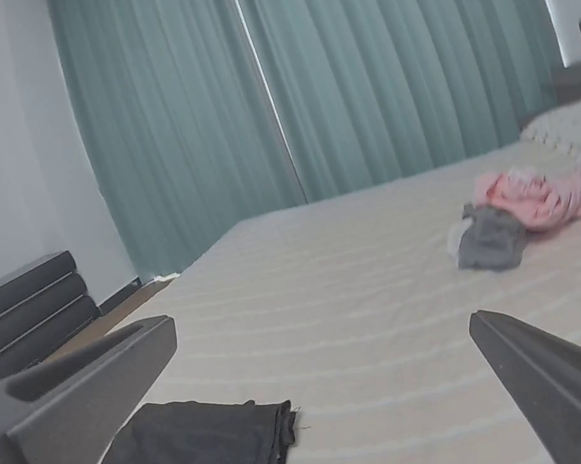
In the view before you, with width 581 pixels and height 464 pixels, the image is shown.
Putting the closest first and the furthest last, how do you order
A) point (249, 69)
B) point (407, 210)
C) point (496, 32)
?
point (407, 210) < point (496, 32) < point (249, 69)

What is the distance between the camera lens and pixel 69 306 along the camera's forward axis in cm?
211.0

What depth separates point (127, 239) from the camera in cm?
259.2

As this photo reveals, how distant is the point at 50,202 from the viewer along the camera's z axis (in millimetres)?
2066

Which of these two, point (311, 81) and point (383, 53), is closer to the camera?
point (383, 53)

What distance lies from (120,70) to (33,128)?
0.777 m

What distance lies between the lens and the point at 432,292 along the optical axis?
2.073 feet

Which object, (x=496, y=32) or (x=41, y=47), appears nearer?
(x=496, y=32)

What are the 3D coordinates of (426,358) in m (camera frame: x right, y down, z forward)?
(0.210, 0.207, 0.492)

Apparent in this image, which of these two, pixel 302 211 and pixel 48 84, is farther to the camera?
pixel 48 84

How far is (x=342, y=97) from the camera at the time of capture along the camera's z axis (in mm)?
1701

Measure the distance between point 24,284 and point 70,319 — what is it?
39.3 cm

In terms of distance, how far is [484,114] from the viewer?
5.025ft

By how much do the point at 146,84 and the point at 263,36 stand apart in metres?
0.926

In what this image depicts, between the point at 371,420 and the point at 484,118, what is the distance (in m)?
1.703

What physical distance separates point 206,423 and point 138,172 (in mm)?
2186

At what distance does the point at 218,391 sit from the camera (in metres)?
0.602

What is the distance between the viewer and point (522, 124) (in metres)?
1.477

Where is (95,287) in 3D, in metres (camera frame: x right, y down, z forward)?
(-1.455, 0.464, 2.303)

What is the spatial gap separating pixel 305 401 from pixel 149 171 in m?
2.171

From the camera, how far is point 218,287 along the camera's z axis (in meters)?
1.074

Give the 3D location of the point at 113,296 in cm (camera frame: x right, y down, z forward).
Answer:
(-136.2, 54.1, 242.7)

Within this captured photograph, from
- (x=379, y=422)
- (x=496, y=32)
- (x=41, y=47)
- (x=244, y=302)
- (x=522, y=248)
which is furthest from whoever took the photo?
(x=41, y=47)
